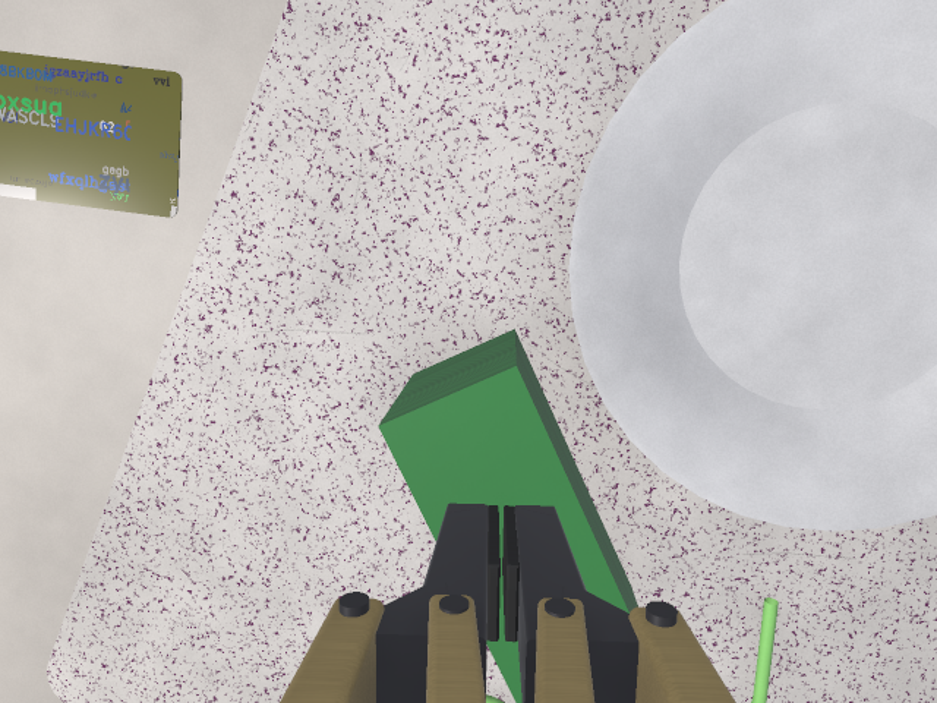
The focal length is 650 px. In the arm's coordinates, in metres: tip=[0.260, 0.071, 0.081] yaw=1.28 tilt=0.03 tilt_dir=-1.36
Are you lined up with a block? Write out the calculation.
Block: pixel (499, 459)
Going straight down, the gripper lands at: (502, 459)
Gap right in the picture ~ -0.001 m
Gap up in the picture ~ 0.000 m
Picture right, in the arm's axes = (cos(yaw), sin(yaw)) = (cos(1.28), sin(1.28)) = (0.287, 0.958)
Picture up, in the arm's axes = (-sin(yaw), cos(yaw)) = (-0.958, 0.287)
Move = gap right * picture right + gap up * picture up = -0.001 * (0.287, 0.958) + 0.000 * (-0.958, 0.287) = (0.000, -0.001) m
New position = tip + move = (0.260, 0.071) + (0.000, -0.001) = (0.260, 0.070) m
Length of the move = sqrt(0.000**2 + (-0.001)**2) = 0.001 m
Lined up (within 0.02 m)? 0.001 < 0.02, so yes
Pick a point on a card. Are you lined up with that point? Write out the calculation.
Card: pixel (90, 134)
Going straight down, the gripper lands at: (502, 459)
Gap right in the picture ~ -0.162 m
Gap up in the picture ~ 0.100 m
Picture right, in the arm's axes = (cos(yaw), sin(yaw)) = (cos(1.28), sin(1.28)) = (0.287, 0.958)
Picture up, in the arm's axes = (-sin(yaw), cos(yaw)) = (-0.958, 0.287)
Move = gap right * picture right + gap up * picture up = -0.162 * (0.287, 0.958) + 0.100 * (-0.958, 0.287) = (-0.142, -0.126) m
New position = tip + move = (0.260, 0.071) + (-0.142, -0.126) = (0.118, -0.055) m
Length of the move = sqrt((-0.142)**2 + (-0.126)**2) = 0.190 m
Lined up (within 0.02 m)? 0.190 >= 0.02, so no
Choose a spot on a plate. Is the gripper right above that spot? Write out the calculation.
Plate: pixel (773, 262)
Going straight down, the gripper lands at: (502, 459)
Gap right in the picture ~ 0.097 m
Gap up in the picture ~ 0.056 m
Picture right, in the arm's axes = (cos(yaw), sin(yaw)) = (cos(1.28), sin(1.28)) = (0.287, 0.958)
Picture up, in the arm's axes = (-sin(yaw), cos(yaw)) = (-0.958, 0.287)
Move = gap right * picture right + gap up * picture up = 0.097 * (0.287, 0.958) + 0.056 * (-0.958, 0.287) = (-0.026, 0.109) m
New position = tip + move = (0.260, 0.071) + (-0.026, 0.109) = (0.234, 0.180) m
Length of the move = sqrt((-0.026)**2 + 0.109**2) = 0.112 m
Lined up (within 0.02 m)? 0.112 >= 0.02, so no
